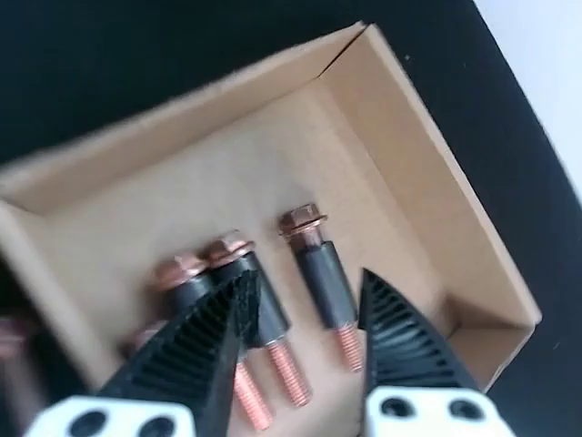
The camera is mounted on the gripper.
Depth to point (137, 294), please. ~15.8 centimetres
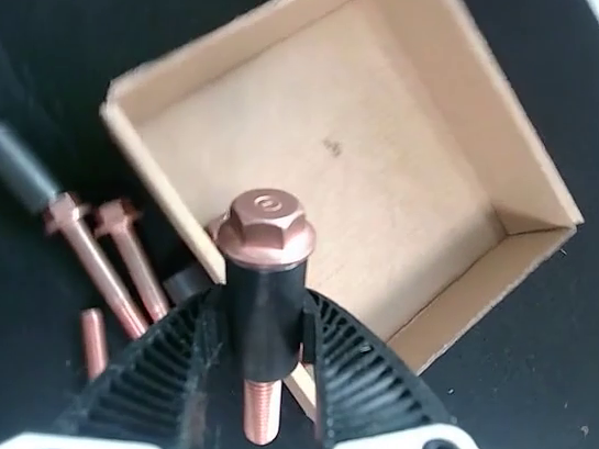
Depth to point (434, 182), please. ~26.1 centimetres
